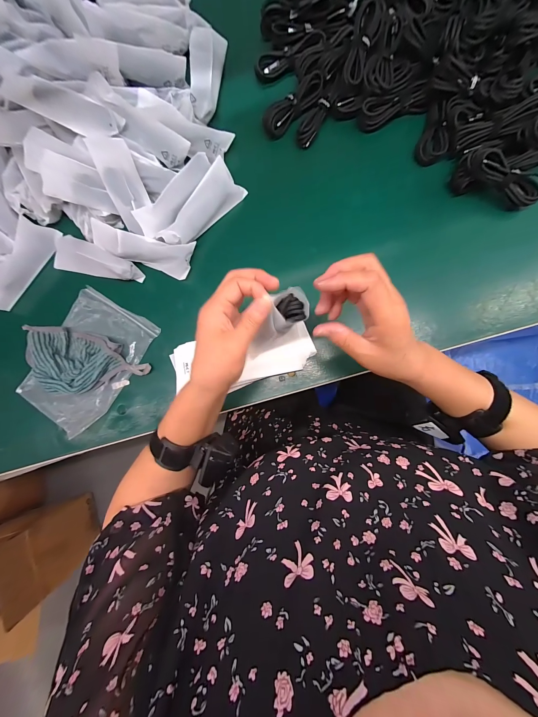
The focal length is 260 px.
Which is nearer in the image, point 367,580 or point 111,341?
point 367,580

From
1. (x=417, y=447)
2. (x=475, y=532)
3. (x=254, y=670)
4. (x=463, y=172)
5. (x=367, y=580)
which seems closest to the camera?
(x=254, y=670)

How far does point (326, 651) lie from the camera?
137mm

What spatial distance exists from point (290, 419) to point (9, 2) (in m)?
0.779

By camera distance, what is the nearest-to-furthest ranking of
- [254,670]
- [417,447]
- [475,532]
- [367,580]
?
[254,670] < [367,580] < [475,532] < [417,447]

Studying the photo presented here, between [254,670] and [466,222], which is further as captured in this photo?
[466,222]

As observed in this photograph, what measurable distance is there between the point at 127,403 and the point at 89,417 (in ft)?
0.208

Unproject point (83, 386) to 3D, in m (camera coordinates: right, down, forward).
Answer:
(-0.286, 0.043, 0.403)

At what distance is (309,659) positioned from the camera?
0.134 m

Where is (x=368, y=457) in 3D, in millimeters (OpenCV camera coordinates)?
(95, 94, 249)

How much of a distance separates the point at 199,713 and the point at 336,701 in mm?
71

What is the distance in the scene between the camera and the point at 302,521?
0.202 m

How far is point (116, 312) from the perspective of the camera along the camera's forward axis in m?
0.419

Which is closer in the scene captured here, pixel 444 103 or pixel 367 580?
pixel 367 580

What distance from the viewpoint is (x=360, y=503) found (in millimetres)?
214

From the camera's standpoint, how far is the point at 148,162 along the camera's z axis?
40.6 cm

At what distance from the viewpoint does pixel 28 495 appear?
3.583 ft

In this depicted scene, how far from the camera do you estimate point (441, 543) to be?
18.1 centimetres

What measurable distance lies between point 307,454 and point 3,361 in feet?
2.246

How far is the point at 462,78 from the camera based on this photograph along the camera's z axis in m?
0.351

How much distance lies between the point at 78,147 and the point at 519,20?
61.0 centimetres

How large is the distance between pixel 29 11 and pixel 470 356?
147.2 cm

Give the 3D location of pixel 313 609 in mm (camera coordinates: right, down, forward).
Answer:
(26, 143, 150)
